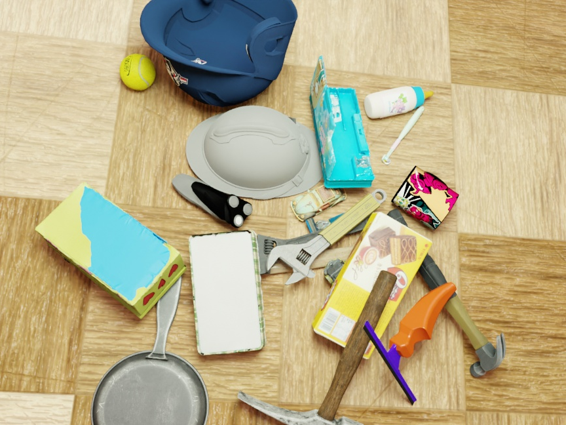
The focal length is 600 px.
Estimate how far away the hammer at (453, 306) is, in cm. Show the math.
Edge pixels: (398, 209), (484, 374)
Real size parallel to the image plane ≈ 33.5 cm
Apparent size = sqrt((484 - 398)^2 + (374 - 209)^2) = 186 px
Depth = focal length * real size / apparent size = 600 * 33.5 / 186 = 108.1 cm
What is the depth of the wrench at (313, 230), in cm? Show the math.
Edge pixels: (258, 263), (368, 214)
Real size parallel to the image plane ≈ 21.7 cm
Apparent size = sqrt((368 - 258)^2 + (263 - 214)^2) = 120 px
Depth = focal length * real size / apparent size = 600 * 21.7 / 120 = 108.5 cm
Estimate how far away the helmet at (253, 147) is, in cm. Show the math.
Edge pixels: (186, 154), (319, 154)
Real size parallel to the image plane ≈ 24.4 cm
Apparent size = 319 - 186 = 133 px
Depth = focal length * real size / apparent size = 600 * 24.4 / 133 = 110.1 cm
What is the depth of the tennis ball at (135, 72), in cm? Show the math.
Edge pixels: (137, 53), (137, 91)
Real size parallel to the image plane ≈ 7.1 cm
Apparent size = 91 - 53 = 38 px
Depth = focal length * real size / apparent size = 600 * 7.1 / 38 = 112.1 cm
